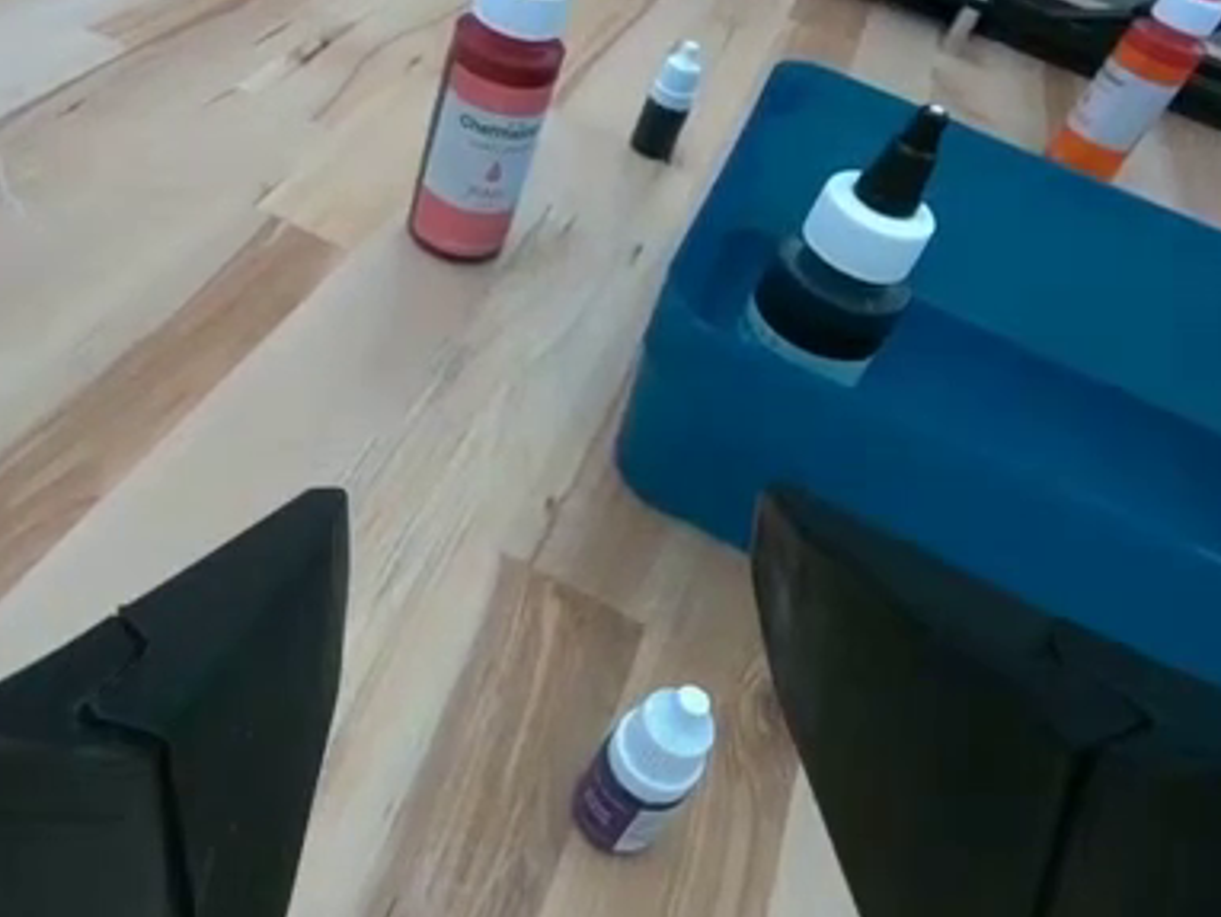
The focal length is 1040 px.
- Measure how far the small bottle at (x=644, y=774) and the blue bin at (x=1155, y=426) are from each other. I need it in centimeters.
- Around 29.2 cm.
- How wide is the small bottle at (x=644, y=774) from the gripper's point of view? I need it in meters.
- 0.018 m
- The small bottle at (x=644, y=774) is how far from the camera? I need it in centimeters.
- It's 19.8 cm away.
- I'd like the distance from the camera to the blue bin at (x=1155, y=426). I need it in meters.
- That's 0.380 m.
